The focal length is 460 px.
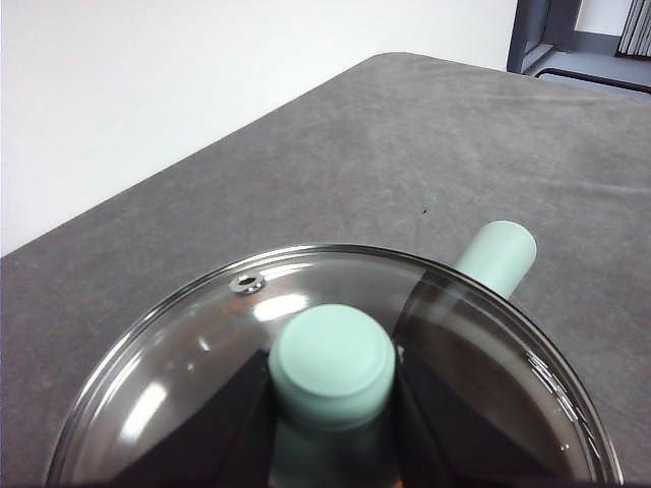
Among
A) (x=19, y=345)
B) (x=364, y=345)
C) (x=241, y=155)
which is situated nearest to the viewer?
(x=364, y=345)

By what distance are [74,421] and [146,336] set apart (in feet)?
0.115

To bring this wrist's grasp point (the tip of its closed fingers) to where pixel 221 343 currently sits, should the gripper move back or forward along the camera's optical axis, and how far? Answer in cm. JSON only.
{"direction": "forward", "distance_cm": 5.3}

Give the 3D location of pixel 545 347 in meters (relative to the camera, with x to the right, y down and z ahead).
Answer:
(0.075, 0.036, 0.163)

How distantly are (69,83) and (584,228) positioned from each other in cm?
49.1

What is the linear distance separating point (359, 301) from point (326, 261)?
2.2 centimetres

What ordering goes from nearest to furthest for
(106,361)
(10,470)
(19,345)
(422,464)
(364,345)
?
(422,464), (364,345), (106,361), (10,470), (19,345)

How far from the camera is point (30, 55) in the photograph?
15.61 inches

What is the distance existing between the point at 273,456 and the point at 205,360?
0.075 meters

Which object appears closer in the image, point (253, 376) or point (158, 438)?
point (253, 376)

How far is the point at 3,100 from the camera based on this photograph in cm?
39.3

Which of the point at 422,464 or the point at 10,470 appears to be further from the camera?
the point at 10,470

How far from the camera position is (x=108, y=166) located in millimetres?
490

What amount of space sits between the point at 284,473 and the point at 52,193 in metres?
0.451

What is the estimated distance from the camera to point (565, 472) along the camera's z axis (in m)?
0.138

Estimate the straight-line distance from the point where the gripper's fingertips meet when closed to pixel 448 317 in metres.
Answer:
0.075

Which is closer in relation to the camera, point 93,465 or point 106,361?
point 93,465

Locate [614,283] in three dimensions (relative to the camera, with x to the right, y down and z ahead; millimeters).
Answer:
(225, 31, 372)

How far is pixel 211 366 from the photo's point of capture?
0.564ft

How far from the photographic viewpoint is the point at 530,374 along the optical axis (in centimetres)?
16.1

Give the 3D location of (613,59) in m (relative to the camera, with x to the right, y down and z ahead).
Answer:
(1.660, -1.097, 2.741)

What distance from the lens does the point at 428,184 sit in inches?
19.26

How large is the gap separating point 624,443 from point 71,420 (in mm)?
294

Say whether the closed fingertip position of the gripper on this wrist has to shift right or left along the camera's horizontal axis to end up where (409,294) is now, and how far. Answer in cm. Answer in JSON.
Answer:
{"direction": "right", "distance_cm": 3.1}

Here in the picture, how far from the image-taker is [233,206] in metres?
0.476

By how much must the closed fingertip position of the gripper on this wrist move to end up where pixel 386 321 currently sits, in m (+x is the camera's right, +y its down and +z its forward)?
(0.021, 0.002, 0.066)

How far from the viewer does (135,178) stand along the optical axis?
521 mm
